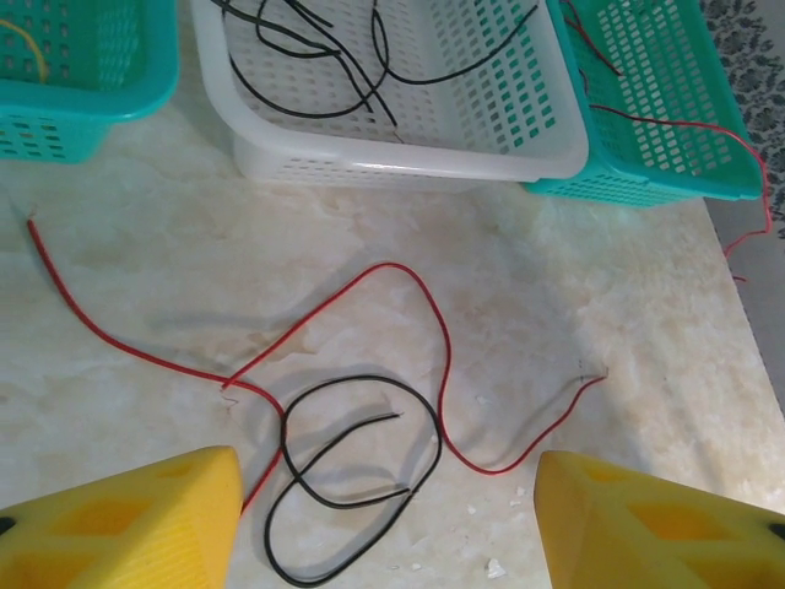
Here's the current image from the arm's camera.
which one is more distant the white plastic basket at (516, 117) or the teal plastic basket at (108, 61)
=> The white plastic basket.
